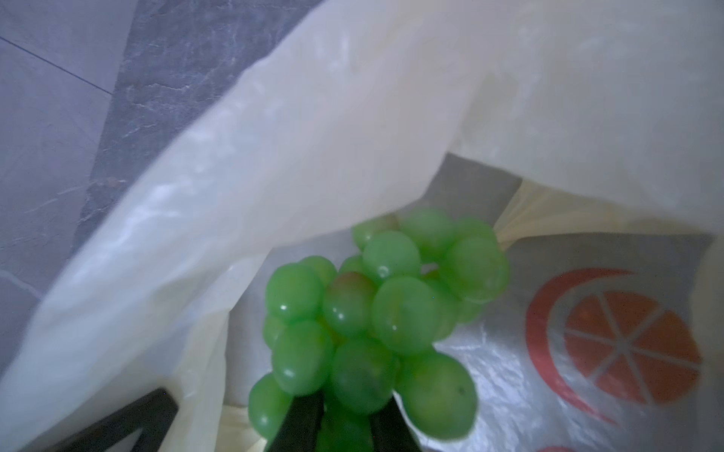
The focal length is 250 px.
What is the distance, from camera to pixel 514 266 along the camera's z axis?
13.9cm

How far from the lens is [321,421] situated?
7.3 cm

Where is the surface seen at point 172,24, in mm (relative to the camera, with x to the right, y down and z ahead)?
(-187, -205, 273)

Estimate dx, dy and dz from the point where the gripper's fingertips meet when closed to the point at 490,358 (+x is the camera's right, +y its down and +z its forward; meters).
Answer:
(0.079, 0.016, 0.043)

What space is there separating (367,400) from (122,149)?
0.35 m

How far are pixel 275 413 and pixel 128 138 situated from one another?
13.08 inches

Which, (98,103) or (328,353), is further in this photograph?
(98,103)

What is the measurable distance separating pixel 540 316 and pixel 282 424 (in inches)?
5.34

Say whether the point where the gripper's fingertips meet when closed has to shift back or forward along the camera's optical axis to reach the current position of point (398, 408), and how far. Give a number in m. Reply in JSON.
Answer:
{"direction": "back", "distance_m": 0.026}

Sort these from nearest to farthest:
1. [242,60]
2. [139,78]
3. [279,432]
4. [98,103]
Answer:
[279,432], [242,60], [139,78], [98,103]

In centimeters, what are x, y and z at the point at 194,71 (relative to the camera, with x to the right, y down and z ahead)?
(-15.0, -14.5, 25.2)

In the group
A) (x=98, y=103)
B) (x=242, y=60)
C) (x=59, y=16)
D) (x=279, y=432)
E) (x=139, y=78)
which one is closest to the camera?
(x=279, y=432)

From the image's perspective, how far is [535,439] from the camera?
4.99 inches

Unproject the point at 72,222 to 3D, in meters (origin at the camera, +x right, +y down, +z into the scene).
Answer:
(-0.387, -0.006, 0.358)

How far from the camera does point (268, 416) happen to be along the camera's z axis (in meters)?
0.08

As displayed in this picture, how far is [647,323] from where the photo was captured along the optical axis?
0.12 meters

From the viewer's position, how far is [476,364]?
5.49 inches

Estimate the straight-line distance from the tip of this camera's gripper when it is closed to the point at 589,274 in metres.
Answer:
0.13

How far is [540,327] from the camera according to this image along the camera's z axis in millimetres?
132

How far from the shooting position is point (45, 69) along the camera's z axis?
306mm

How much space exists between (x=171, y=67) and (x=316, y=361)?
32.3cm

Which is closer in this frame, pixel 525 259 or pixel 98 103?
pixel 525 259

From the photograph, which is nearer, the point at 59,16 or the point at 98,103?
the point at 59,16

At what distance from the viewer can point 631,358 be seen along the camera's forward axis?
0.389 ft

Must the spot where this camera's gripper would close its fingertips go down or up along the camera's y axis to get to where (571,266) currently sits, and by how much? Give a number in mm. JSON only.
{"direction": "up", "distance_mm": 31}

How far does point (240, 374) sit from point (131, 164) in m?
0.24
